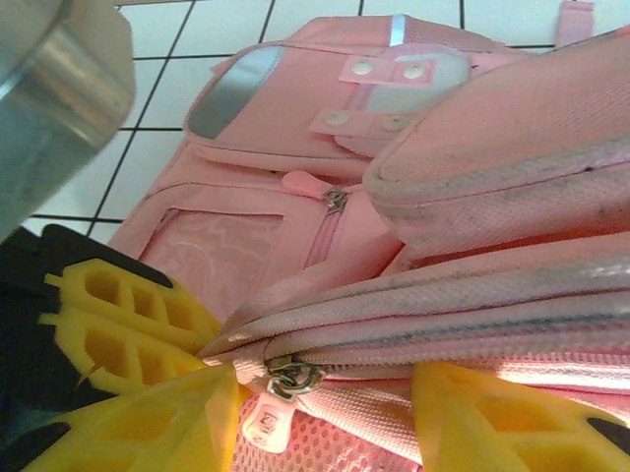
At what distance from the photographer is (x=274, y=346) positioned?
0.103 m

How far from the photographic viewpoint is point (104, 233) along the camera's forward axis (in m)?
0.318

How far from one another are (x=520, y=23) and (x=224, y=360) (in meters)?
0.404

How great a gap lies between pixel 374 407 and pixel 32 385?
0.079 m

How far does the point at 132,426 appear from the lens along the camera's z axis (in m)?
0.072

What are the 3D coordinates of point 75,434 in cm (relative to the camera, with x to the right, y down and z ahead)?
(-3.9, 3.1, 6.2)

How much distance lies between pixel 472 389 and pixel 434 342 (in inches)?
0.49

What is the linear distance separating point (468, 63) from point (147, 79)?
0.319m

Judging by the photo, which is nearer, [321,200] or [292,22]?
[321,200]

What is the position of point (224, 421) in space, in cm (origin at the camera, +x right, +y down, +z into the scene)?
(-2.0, 4.0, 8.5)

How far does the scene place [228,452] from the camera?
8.8cm

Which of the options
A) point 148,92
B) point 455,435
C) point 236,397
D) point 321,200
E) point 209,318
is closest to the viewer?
point 455,435

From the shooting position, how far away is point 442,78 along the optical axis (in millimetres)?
242

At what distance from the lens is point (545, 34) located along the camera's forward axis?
345mm

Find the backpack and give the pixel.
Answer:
(325,128)

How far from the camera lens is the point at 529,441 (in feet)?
0.190

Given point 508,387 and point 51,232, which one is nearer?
point 508,387

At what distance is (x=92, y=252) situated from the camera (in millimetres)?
106
